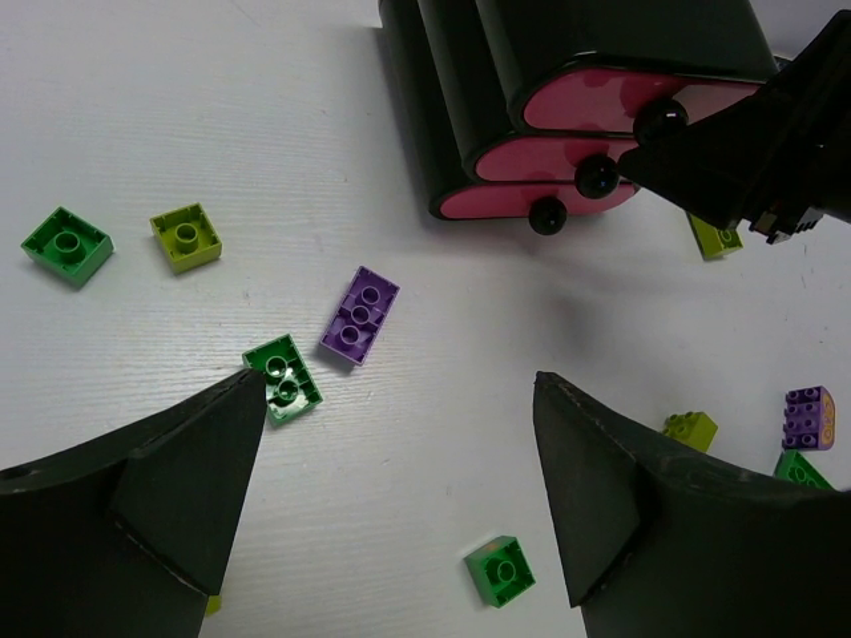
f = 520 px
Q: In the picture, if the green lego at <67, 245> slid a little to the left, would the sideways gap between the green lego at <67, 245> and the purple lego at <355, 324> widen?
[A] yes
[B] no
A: A
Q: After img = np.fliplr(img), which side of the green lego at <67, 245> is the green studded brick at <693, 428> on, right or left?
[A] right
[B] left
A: B
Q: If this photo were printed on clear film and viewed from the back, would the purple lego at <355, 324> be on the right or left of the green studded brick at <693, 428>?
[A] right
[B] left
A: A
